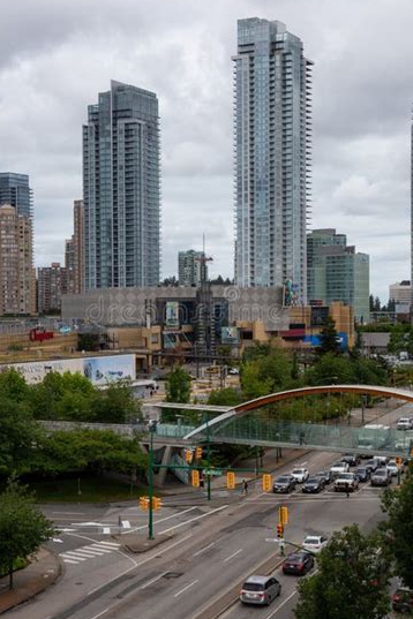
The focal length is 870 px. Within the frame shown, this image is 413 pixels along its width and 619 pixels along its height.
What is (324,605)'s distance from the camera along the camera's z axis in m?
21.8

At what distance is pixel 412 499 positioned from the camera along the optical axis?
32330mm

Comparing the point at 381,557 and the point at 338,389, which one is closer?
the point at 381,557

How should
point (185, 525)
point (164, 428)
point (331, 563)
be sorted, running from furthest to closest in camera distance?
point (164, 428) → point (185, 525) → point (331, 563)

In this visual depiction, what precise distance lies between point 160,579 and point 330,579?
67.6 feet

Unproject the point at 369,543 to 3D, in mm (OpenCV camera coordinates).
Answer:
(4314, 6199, 23053)

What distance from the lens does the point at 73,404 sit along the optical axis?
237ft

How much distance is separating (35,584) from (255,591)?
10683 mm

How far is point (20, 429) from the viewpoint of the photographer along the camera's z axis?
5925 centimetres

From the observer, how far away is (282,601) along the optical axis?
37.3m

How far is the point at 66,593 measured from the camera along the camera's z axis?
3912 cm

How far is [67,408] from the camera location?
72.3m

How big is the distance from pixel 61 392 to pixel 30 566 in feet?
120

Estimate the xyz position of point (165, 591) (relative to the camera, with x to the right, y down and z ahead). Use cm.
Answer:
(-184, 1271, 3899)

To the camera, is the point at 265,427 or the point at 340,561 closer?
the point at 340,561

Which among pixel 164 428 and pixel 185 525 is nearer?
pixel 185 525

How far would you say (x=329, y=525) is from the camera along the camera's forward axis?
5064cm

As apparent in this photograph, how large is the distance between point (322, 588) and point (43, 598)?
20204 mm

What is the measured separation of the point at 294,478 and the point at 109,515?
15.3 m

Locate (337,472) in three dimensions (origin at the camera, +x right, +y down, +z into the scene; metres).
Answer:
(9.93, 12.36, 66.04)

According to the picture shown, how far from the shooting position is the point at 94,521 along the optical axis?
53612 millimetres

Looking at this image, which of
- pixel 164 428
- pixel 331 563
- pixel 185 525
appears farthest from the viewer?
pixel 164 428

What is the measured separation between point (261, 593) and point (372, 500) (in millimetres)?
23078
